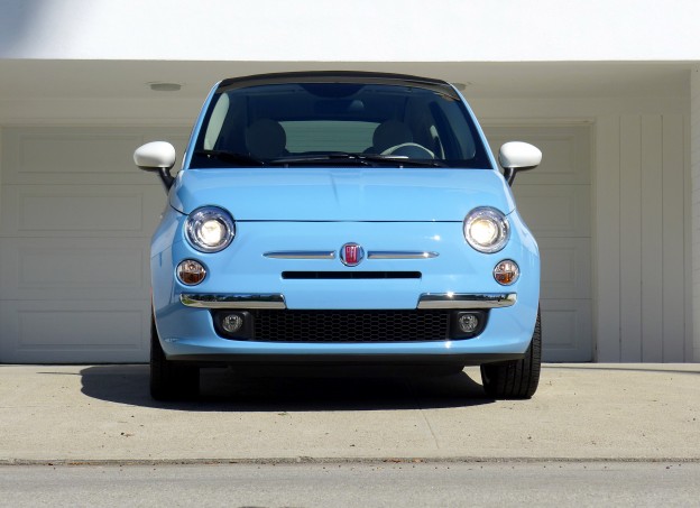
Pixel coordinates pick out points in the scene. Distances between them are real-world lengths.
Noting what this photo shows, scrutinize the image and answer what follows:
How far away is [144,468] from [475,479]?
45.5 inches

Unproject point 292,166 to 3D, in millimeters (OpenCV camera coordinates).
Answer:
(-261, -395, 6418)

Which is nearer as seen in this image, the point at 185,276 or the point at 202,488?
the point at 202,488

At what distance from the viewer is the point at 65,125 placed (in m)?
12.1

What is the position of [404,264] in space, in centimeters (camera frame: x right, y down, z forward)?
(22, 4, 587)

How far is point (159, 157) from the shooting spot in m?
6.69

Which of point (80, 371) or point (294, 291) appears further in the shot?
point (80, 371)

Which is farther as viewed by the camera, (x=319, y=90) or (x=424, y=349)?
(x=319, y=90)

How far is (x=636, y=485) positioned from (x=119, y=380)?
339cm

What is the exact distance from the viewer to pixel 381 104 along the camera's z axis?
727cm

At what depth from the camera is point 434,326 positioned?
5.93 m

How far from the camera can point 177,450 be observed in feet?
16.9

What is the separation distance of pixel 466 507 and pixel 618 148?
27.5ft

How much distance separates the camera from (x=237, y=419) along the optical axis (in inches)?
228

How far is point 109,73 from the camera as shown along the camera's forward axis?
10805 millimetres

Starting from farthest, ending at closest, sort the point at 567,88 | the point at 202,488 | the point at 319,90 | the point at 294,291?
the point at 567,88
the point at 319,90
the point at 294,291
the point at 202,488

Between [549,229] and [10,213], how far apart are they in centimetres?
459

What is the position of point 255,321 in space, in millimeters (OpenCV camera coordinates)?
(-393, 279, 5887)

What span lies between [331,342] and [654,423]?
1358 millimetres

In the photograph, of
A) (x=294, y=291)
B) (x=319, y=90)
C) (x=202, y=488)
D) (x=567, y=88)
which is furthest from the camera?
(x=567, y=88)

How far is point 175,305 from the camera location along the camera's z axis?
595cm

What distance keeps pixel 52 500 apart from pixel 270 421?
1.60 metres

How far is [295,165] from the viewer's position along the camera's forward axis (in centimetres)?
644
